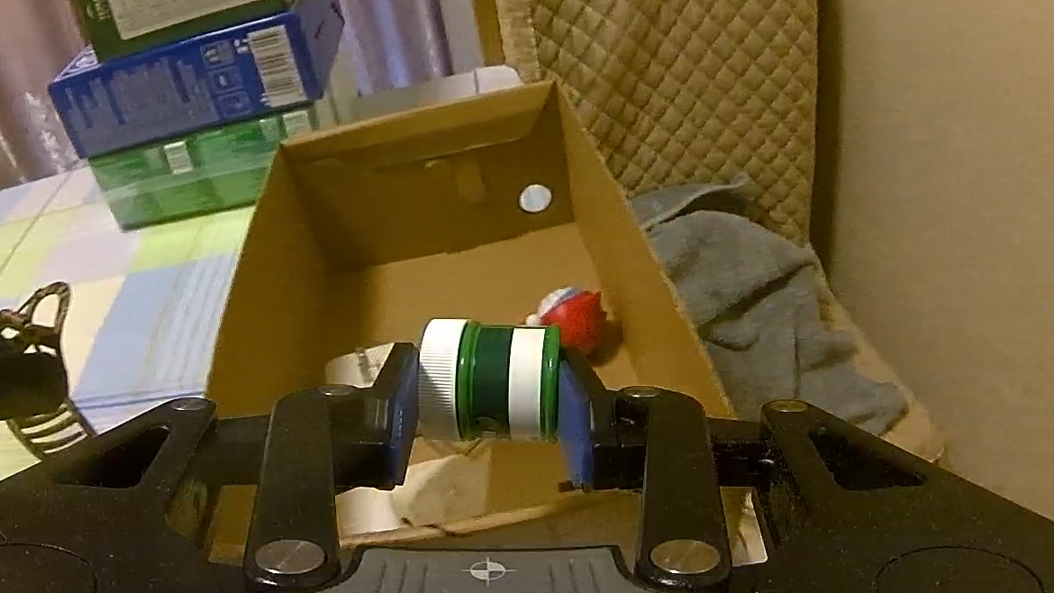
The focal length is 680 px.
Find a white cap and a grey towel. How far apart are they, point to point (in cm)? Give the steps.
White cap: at (445, 396), depth ≈ 12.8 cm
Grey towel: at (746, 287), depth ≈ 73.8 cm
Difference in the image plane ≈ 31.5 cm
Depth difference = 73.8 − 12.8 = 61.0 cm
Straight-line distance = √(difference in the image plane² + depth difference²) = √(31.5² + 61.0²) = 68.7 cm
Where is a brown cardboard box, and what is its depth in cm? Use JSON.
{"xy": [386, 225], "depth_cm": 52.9}
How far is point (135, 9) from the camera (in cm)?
54.4
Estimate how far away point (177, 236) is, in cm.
64.4
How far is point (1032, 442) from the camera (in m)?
0.563
